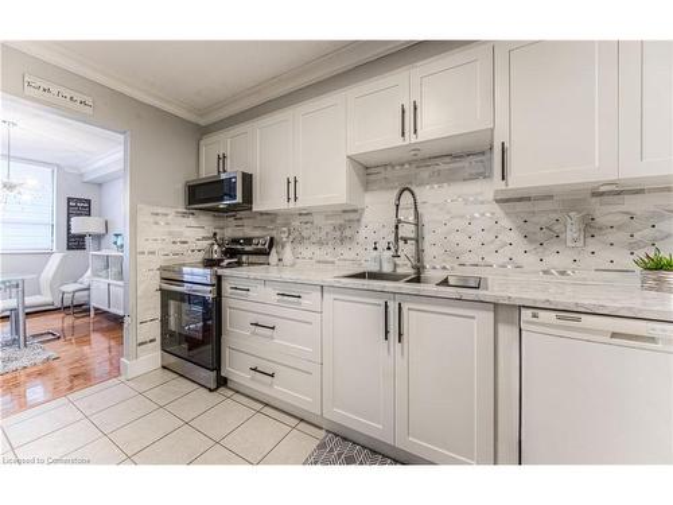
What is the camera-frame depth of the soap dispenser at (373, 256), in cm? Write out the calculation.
Edge pixels: (374, 241), (374, 271)
Physical span across the view ≈ 21.9 cm
Span in pixels = 271 − 241 = 30 px
Focal length ≈ 270 px
Depth = focal length × physical span ÷ span in pixels = 270 × 21.9 ÷ 30 = 197.1 cm
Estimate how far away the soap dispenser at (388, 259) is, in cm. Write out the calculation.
Edge pixels: (387, 242), (387, 272)
Physical span across the view ≈ 21.2 cm
Span in pixels = 272 − 242 = 30 px
Depth = focal length × physical span ÷ span in pixels = 270 × 21.2 ÷ 30 = 190.8 cm
